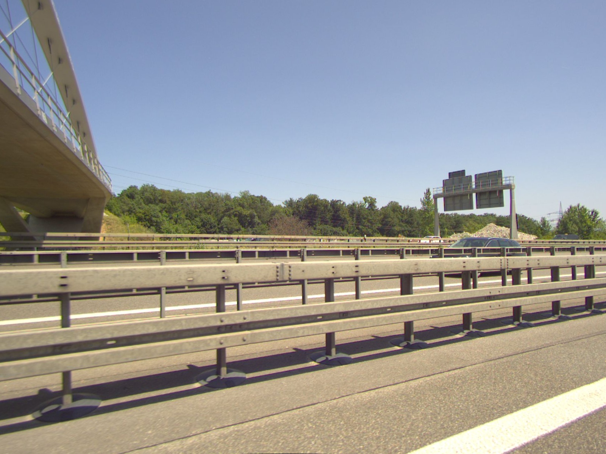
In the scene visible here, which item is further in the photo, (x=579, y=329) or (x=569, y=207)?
(x=569, y=207)

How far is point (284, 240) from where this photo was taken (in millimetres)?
25984

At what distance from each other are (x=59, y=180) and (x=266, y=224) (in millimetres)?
17278

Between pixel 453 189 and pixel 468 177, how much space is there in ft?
8.27

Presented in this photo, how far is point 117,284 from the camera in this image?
3.05m

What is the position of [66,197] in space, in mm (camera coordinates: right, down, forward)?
(-26740, -3215, 41116)

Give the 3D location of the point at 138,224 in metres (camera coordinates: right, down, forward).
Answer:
(-25.43, -0.27, 56.68)

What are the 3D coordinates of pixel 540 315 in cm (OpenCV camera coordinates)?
(435, 158, 703)

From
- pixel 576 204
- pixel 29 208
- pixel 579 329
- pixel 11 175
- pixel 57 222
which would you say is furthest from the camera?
pixel 576 204

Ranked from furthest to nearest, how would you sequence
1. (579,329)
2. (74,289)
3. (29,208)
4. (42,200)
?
1. (29,208)
2. (42,200)
3. (579,329)
4. (74,289)

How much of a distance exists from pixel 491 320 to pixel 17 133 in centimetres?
1884

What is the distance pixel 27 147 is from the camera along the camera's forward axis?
59.7 ft

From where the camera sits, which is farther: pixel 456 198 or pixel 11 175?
pixel 456 198

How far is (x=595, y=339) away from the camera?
18.1ft

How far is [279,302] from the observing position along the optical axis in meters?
7.87

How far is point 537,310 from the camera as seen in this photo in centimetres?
731

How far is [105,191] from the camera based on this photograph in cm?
3686

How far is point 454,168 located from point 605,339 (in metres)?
56.0

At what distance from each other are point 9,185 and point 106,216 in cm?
2405

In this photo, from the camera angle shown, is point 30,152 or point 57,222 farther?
point 57,222

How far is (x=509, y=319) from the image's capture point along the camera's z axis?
21.0 feet

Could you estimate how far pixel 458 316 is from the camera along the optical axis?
5.86 m

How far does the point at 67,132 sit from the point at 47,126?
438 centimetres
